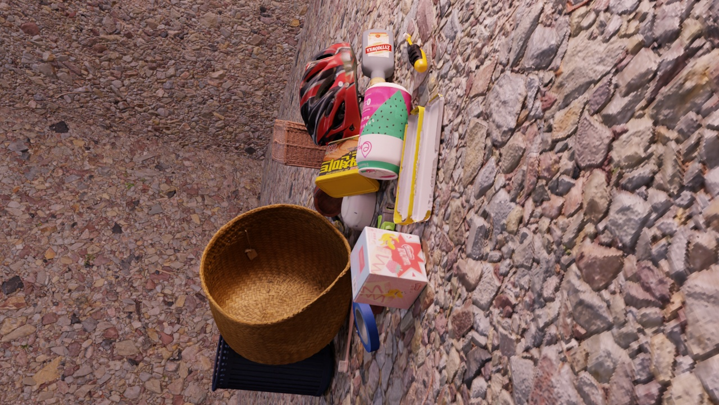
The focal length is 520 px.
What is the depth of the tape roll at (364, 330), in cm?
91.2
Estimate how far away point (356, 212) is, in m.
1.08
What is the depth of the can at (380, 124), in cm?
95.7
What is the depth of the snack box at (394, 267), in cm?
80.1
